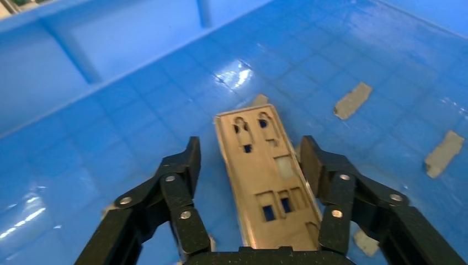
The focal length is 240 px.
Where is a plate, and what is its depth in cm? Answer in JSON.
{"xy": [270, 183], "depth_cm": 14.6}
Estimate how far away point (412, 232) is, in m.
0.080
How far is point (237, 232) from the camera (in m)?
0.142
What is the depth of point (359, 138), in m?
0.175
